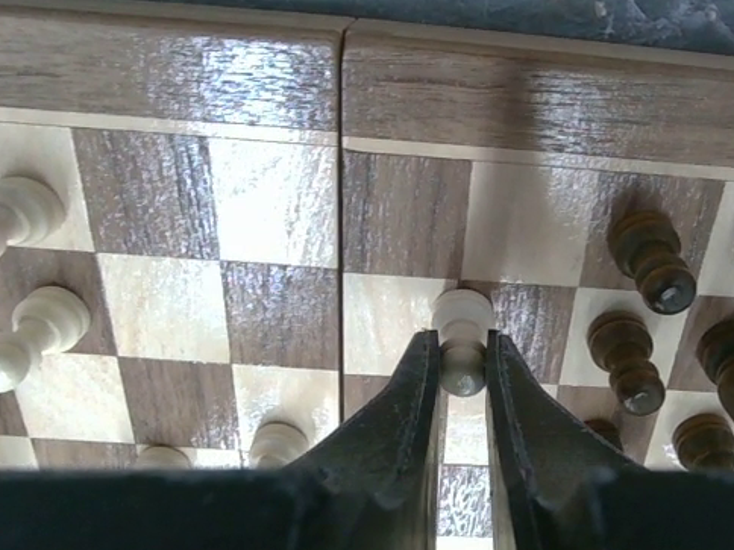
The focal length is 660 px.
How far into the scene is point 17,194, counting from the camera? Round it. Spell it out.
Sixteen centimetres
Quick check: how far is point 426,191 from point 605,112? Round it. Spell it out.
Four centimetres
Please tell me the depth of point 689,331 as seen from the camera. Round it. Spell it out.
Sixteen centimetres
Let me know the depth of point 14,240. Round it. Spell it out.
Fifteen centimetres
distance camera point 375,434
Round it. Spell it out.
Nine centimetres
